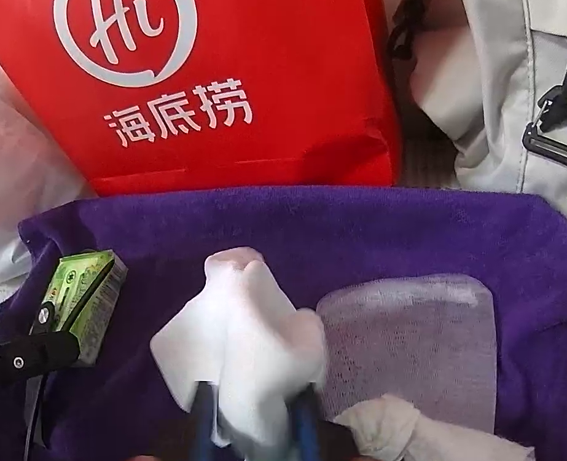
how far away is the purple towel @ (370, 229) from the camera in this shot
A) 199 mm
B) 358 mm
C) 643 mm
A
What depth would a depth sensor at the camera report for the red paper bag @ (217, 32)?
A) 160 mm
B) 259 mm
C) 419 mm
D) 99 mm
A
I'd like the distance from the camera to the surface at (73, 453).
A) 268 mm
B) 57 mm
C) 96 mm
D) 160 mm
D
